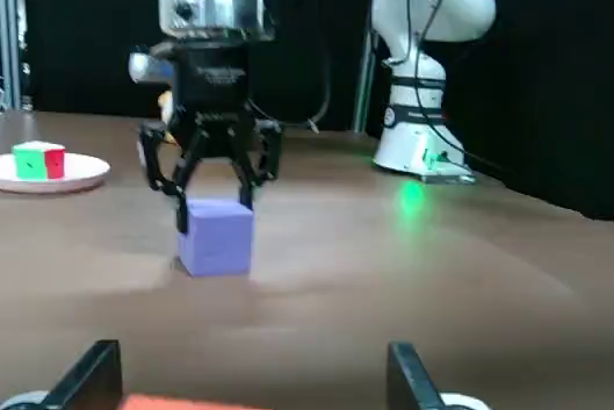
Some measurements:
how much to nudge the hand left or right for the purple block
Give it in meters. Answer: left 0.055 m
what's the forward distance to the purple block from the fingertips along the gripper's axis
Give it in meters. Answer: 0.259 m
